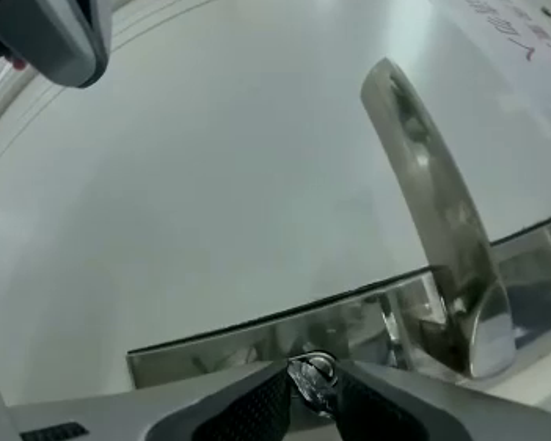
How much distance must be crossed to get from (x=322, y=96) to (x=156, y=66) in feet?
0.695

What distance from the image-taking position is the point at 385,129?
0.087 meters

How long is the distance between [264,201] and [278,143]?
0.149ft

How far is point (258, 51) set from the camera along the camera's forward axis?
0.698 feet

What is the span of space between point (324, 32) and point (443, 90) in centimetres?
13.0

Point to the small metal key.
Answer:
[314,380]

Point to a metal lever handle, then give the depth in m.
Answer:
(429, 198), 0.070 m

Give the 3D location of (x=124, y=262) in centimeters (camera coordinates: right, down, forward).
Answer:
(-11.7, 3.0, 17.0)

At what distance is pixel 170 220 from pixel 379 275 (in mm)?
147

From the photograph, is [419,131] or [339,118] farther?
[339,118]

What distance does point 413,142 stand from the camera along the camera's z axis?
75mm

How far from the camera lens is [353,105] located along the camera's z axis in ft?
0.540

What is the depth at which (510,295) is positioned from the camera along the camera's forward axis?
0.308 ft

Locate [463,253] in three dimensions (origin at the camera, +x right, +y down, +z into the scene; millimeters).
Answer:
(58, 9, 59)

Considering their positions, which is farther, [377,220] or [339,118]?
[339,118]

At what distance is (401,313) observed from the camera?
103 millimetres

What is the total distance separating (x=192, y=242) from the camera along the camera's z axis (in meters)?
0.160

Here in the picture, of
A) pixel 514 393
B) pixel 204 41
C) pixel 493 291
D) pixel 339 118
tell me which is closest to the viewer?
pixel 493 291

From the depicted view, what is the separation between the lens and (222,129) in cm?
18.6

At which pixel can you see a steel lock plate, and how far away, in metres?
(234, 346), 0.127 metres
